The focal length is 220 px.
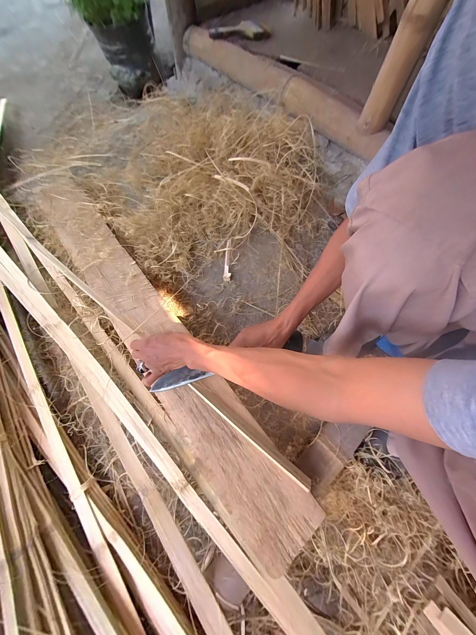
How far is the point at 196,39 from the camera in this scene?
0.73 meters

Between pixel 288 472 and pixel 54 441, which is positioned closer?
pixel 288 472

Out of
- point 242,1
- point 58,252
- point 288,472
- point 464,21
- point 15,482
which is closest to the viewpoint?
point 464,21

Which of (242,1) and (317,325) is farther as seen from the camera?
(242,1)

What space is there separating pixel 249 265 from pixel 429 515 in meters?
0.68

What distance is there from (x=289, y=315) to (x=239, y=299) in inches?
9.17

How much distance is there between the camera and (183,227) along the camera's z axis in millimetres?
621

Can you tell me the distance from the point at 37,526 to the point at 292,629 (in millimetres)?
460

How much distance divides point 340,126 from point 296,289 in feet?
1.48

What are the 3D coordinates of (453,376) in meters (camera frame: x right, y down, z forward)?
(0.149, 0.041, 0.150)

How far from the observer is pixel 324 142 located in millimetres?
661

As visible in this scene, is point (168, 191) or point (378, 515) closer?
point (378, 515)

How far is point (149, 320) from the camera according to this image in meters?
0.49

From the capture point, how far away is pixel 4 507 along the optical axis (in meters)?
0.37

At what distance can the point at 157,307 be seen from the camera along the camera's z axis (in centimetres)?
50.7

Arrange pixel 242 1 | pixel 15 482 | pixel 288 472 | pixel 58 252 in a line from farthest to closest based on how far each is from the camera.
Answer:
pixel 242 1
pixel 58 252
pixel 15 482
pixel 288 472

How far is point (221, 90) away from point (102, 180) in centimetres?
51.7

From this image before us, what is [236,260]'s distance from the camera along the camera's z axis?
655 millimetres

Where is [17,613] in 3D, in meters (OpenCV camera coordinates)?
(-0.322, 0.433, 0.315)

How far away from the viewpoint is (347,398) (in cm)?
20.3

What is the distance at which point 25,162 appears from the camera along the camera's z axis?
790 mm

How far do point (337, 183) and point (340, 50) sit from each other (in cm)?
45.2

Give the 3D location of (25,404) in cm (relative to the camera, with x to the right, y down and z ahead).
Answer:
(-46.4, 19.0, 47.1)
